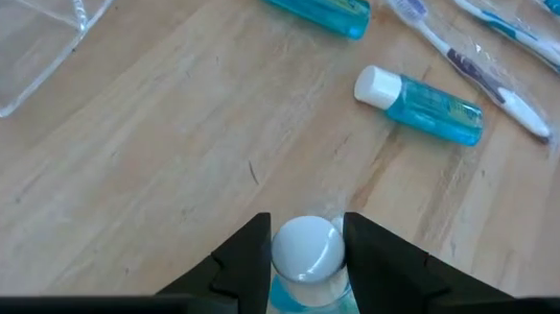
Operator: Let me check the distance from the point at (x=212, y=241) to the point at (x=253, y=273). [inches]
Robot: about 3.9 in
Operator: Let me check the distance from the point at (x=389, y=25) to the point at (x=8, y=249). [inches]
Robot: about 10.3 in
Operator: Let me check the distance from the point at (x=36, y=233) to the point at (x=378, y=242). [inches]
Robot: about 5.5 in
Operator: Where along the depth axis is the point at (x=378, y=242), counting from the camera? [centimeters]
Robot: about 8.1 cm
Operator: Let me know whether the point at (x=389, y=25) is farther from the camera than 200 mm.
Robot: yes
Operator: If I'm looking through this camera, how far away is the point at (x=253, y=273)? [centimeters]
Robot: about 7.0 cm
